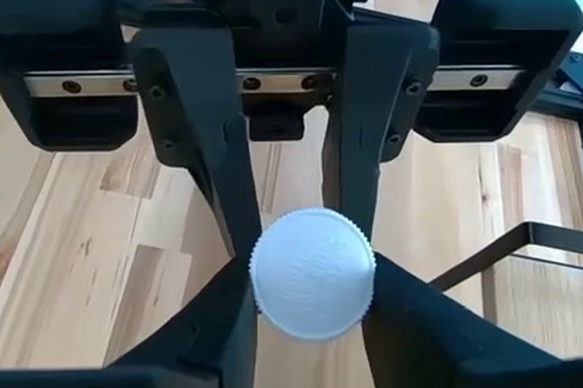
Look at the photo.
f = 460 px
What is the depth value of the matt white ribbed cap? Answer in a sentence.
The matt white ribbed cap lies at roughly 9.3 centimeters from the camera.
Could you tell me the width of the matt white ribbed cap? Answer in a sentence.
The matt white ribbed cap has a width of 2.5 centimeters.
